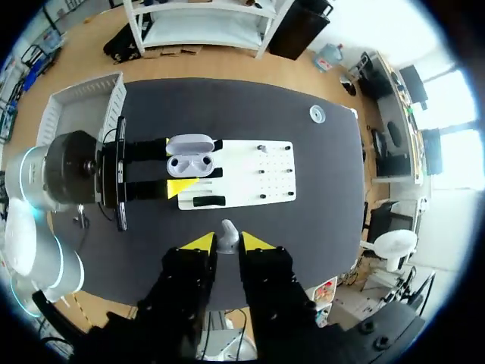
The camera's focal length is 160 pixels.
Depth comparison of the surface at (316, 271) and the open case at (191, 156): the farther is the surface at (316, 271).
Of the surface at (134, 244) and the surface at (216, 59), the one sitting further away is the surface at (216, 59).
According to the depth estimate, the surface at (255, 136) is 40 cm from the camera.
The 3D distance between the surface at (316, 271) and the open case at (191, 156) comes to 54 cm.
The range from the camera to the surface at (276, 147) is 40 cm.
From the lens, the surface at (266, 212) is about 39 cm away.
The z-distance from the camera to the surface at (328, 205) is 44 cm.
